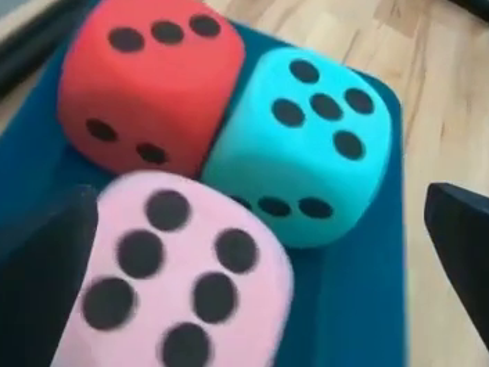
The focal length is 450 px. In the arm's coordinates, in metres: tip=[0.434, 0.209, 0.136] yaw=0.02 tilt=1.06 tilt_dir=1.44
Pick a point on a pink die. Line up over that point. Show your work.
Pink die: at (186, 294)
Spot straight below the gripper: (211, 286)
Gap right in the image: about -0.009 m
Gap up in the image: about -0.003 m
Image right, in the arm's axes = (cos(yaw), sin(yaw)) = (cos(0.02), sin(0.02)) = (1.000, 0.020)
Image up, in the arm's axes = (-sin(yaw), cos(yaw)) = (-0.020, 1.000)
Move = gap right * image right + gap up * image up = -0.009 * (1.000, 0.020) + (-0.003) * (-0.020, 1.000) = (-0.009, -0.003) m
New position = tip + move = (0.434, 0.209) + (-0.009, -0.003) = (0.425, 0.206) m
Length of the move = sqrt((-0.009)^2 + (-0.003)^2) = 0.009 m
Lined up before the move (within 0.02 m)? 0.009 < 0.02, so yes
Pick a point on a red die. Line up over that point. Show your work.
Red die: at (155, 57)
Spot straight below the gripper: (211, 286)
Gap right in the image: about -0.030 m
Gap up in the image: about 0.101 m
Image right, in the arm's axes = (cos(yaw), sin(yaw)) = (cos(0.02), sin(0.02)) = (1.000, 0.020)
Image up, in the arm's axes = (-sin(yaw), cos(yaw)) = (-0.020, 1.000)
Move = gap right * image right + gap up * image up = -0.030 * (1.000, 0.020) + 0.101 * (-0.020, 1.000) = (-0.032, 0.100) m
New position = tip + move = (0.434, 0.209) + (-0.032, 0.100) = (0.402, 0.309) m
Length of the move = sqrt((-0.032)^2 + 0.100^2) = 0.105 m
Lined up before the move (within 0.02 m)? 0.105 >= 0.02, so no
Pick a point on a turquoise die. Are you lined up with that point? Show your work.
Turquoise die: at (297, 162)
Spot straight below the gripper: (211, 286)
Gap right in the image: about 0.039 m
Gap up in the image: about 0.061 m
Image right, in the arm's axes = (cos(yaw), sin(yaw)) = (cos(0.02), sin(0.02)) = (1.000, 0.020)
Image up, in the arm's axes = (-sin(yaw), cos(yaw)) = (-0.020, 1.000)
Move = gap right * image right + gap up * image up = 0.039 * (1.000, 0.020) + 0.061 * (-0.020, 1.000) = (0.038, 0.062) m
New position = tip + move = (0.434, 0.209) + (0.038, 0.062) = (0.472, 0.271) m
Length of the move = sqrt(0.038^2 + 0.062^2) = 0.073 m
Lined up (within 0.02 m)? 0.073 >= 0.02, so no
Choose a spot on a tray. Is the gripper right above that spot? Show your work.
Tray: at (345, 327)
Spot straight below the gripper: (211, 286)
Gap right in the image: about 0.084 m
Gap up in the image: about 0.008 m (as if seen from straight overhead; perspective puts the point's pixel below the landing spot)
Image right, in the arm's axes = (cos(yaw), sin(yaw)) = (cos(0.02), sin(0.02)) = (1.000, 0.020)
Image up, in the arm's axes = (-sin(yaw), cos(yaw)) = (-0.020, 1.000)
Move = gap right * image right + gap up * image up = 0.084 * (1.000, 0.020) + 0.008 * (-0.020, 1.000) = (0.084, 0.010) m
New position = tip + move = (0.434, 0.209) + (0.084, 0.010) = (0.518, 0.219) m
Length of the move = sqrt(0.084^2 + 0.010^2) = 0.085 m
Lined up (within 0.02 m)? 0.085 >= 0.02, so no
